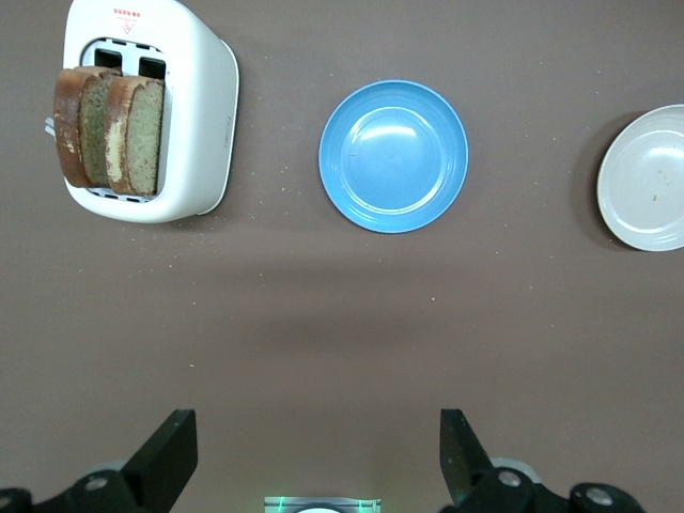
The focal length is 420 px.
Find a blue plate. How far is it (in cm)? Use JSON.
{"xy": [392, 154], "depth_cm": 56.5}
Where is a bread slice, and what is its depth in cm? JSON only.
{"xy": [136, 96], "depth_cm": 34.4}
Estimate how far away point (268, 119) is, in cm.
55.7
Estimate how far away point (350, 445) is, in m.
0.671
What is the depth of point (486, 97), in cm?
55.8
